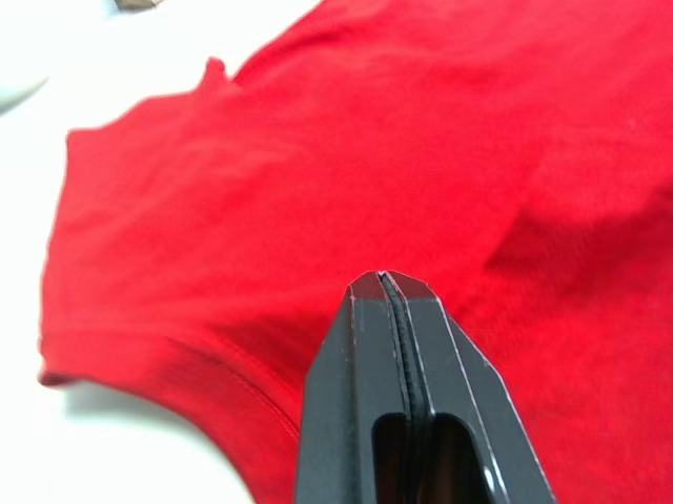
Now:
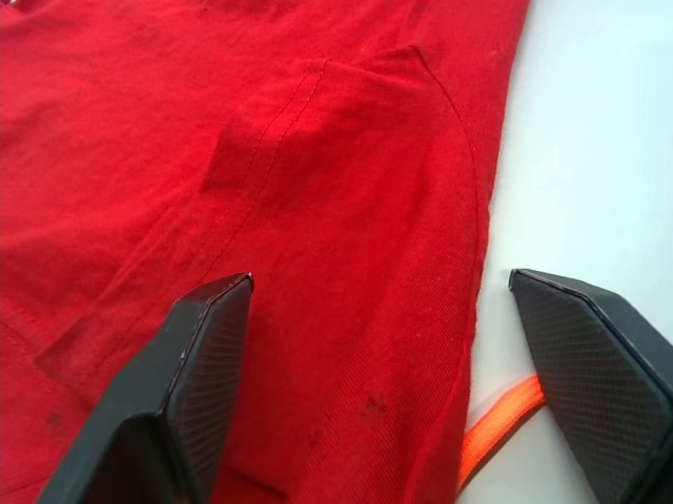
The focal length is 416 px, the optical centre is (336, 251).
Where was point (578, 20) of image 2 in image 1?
out of view
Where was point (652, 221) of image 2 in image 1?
out of view
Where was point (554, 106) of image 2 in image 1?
out of view
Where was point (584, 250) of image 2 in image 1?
out of view
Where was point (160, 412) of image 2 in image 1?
on the gripper
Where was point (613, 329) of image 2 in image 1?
on the gripper
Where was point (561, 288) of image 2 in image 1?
on the gripper
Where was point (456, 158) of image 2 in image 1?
out of view
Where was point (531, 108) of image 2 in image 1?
out of view
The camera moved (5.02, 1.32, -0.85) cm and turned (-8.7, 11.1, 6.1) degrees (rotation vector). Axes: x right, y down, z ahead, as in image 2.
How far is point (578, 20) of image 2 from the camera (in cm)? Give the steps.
Same point in image 1: out of view, so can't triangulate
Depth ≈ 15.6 cm
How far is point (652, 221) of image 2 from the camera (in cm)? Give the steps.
Same point in image 1: out of view, so can't triangulate
Depth ≈ 10.8 cm
